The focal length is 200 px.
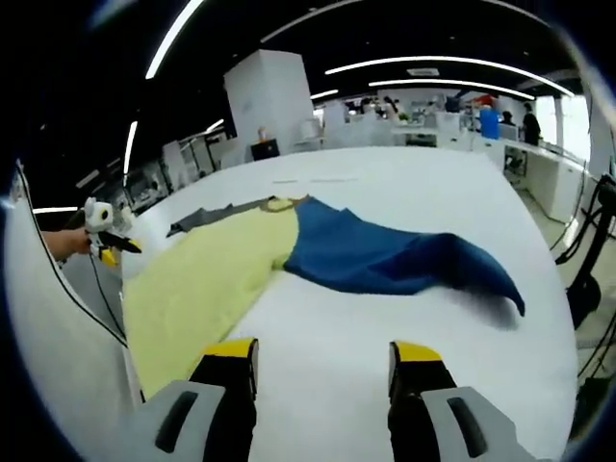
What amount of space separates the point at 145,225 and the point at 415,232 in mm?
1154

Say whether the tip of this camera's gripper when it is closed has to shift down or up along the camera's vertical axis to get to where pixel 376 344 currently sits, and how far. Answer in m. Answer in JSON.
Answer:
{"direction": "down", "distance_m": 0.021}

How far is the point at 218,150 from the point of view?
4.649 m

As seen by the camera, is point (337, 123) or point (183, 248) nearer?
point (183, 248)

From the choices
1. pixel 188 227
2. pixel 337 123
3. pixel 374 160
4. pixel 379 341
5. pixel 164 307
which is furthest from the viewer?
pixel 337 123

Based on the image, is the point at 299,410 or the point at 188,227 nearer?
the point at 299,410

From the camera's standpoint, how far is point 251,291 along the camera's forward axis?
220mm

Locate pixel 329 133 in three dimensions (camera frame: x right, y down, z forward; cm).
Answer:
(7.0, -71.0, 113.6)

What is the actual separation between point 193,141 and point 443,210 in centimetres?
630.6

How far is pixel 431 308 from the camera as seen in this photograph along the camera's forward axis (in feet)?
0.512

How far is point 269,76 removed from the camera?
7.505 feet

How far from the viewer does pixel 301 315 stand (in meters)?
0.184

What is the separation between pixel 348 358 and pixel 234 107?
394.8 cm

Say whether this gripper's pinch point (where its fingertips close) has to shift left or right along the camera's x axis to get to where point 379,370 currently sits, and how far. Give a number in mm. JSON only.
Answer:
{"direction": "right", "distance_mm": 33}

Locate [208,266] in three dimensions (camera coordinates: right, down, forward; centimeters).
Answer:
(-17.5, 3.1, 29.1)

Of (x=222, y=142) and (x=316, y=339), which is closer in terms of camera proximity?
(x=316, y=339)

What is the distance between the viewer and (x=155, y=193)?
4012 millimetres

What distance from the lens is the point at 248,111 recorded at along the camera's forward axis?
2.680 metres

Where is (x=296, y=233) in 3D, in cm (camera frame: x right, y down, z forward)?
(-3.3, -2.1, 31.4)

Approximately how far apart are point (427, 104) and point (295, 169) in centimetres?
592.9

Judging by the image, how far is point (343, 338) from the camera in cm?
15.4

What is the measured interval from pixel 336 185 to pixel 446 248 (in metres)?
0.376

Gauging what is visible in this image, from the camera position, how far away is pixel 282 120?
2676mm

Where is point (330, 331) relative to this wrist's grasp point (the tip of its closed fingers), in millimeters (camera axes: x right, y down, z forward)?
(-1, 17, 35)

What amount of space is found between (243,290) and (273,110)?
10.397 ft

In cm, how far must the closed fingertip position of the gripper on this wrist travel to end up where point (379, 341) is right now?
4.5

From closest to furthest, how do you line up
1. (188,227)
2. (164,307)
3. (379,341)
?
(379,341) < (164,307) < (188,227)
